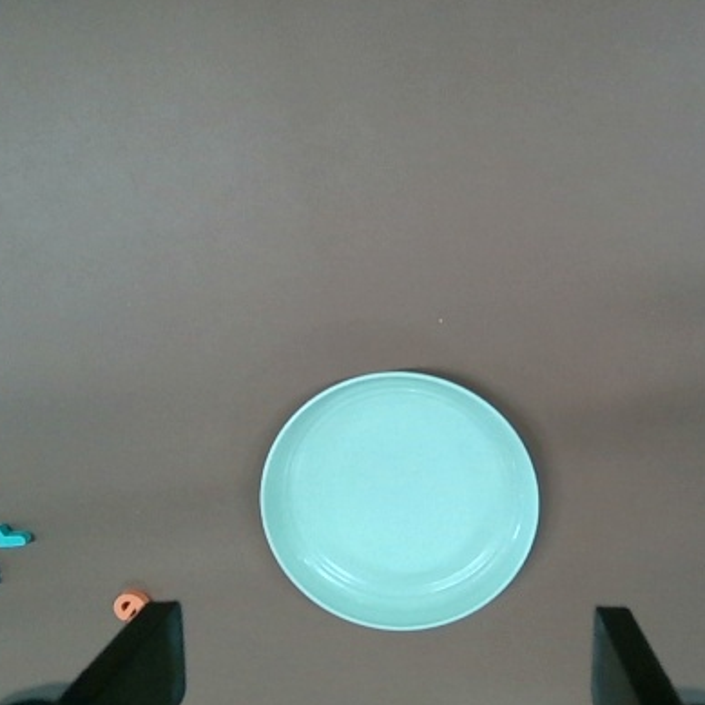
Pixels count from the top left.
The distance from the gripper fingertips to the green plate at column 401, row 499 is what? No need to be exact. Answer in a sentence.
The straight-line distance between the gripper tips and the green plate at column 401, row 499 is 0.36 meters.
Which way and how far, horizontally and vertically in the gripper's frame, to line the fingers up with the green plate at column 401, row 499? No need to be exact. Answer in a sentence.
Aligning the claw with the green plate at column 401, row 499 in the gripper frame takes 0.02 meters to the left and 0.08 meters down.
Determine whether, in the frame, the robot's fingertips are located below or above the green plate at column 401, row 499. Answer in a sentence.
In the frame, the robot's fingertips are below the green plate at column 401, row 499.
